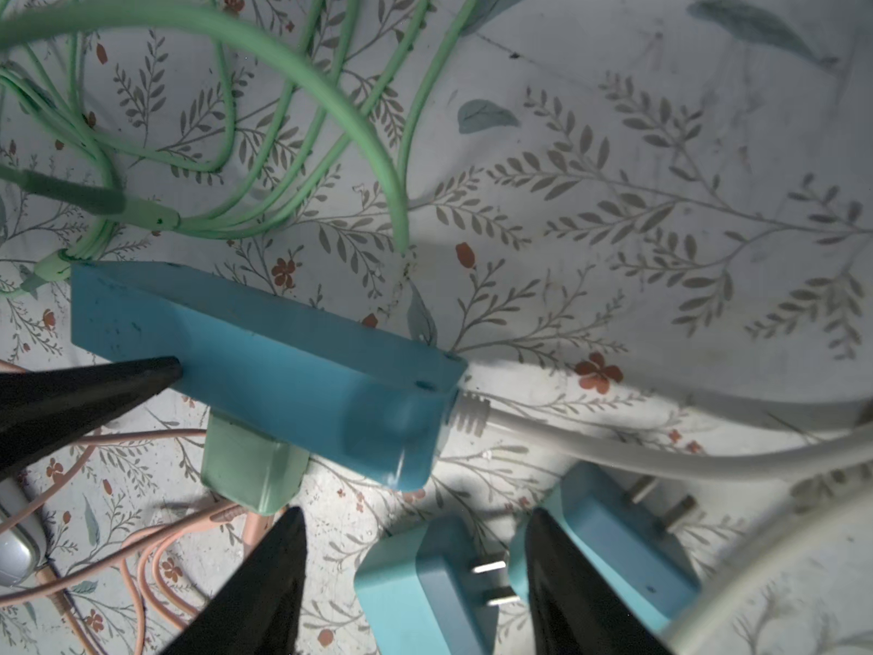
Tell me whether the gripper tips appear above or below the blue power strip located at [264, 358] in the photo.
below
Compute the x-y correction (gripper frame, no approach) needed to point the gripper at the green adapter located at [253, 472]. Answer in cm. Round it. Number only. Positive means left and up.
[7, -3]
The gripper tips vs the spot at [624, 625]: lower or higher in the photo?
higher
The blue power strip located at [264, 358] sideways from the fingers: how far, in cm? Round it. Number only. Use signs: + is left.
5
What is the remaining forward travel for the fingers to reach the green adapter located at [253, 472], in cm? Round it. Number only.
5
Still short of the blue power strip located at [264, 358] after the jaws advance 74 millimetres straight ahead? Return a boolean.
false
